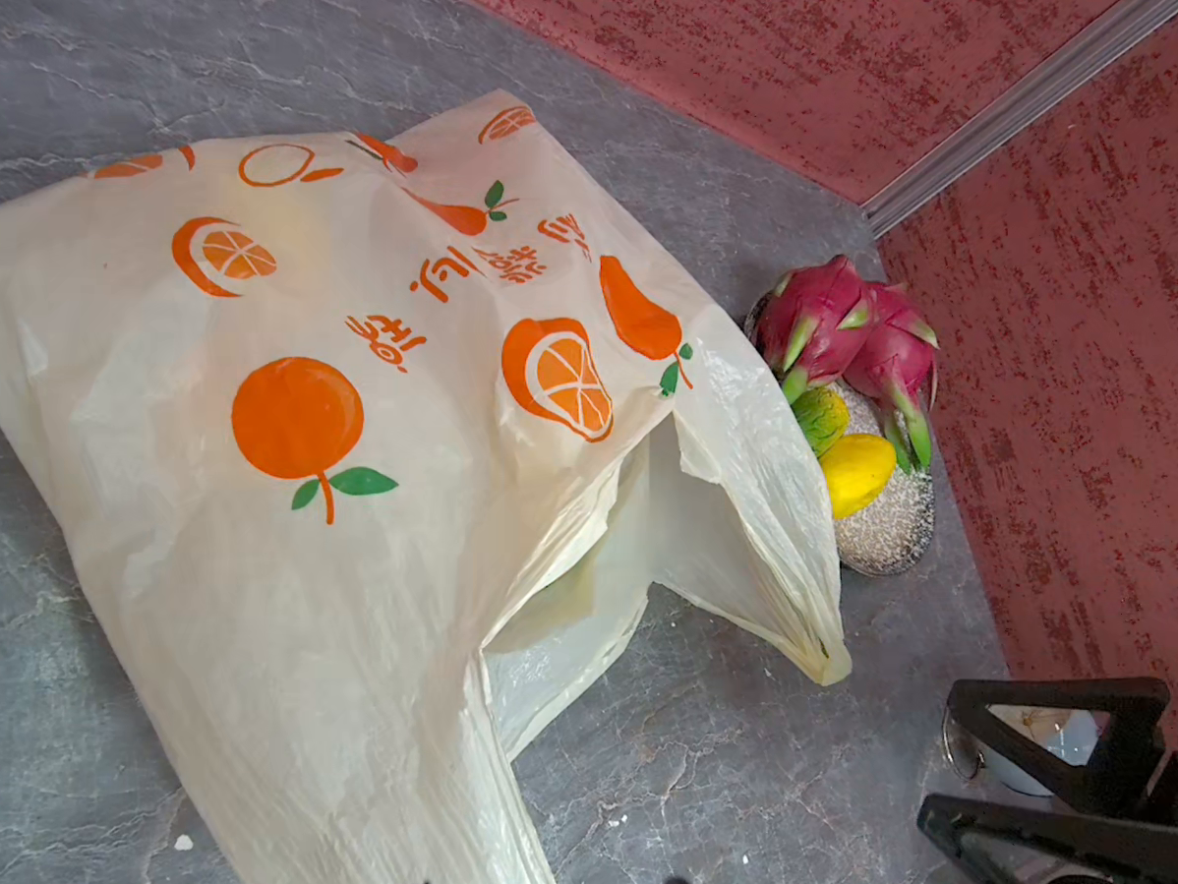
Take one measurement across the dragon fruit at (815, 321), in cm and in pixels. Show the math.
Actual size ≈ 9.0 cm
Opposite edges: (789, 274), (843, 372)
Size in pixels = √((843 − 789)² + (372 − 274)²) = 112 px
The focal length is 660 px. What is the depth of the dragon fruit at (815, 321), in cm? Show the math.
Depth = focal length × actual size / size in pixels = 660 × 9.0 / 112 = 53.0 cm
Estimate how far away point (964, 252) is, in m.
0.815
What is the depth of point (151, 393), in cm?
22.3
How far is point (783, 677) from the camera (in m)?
0.502
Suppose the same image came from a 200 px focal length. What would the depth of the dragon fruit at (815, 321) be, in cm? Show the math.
Depth = focal length × actual size / size in pixels = 200 × 9.0 / 112 = 16.1 cm
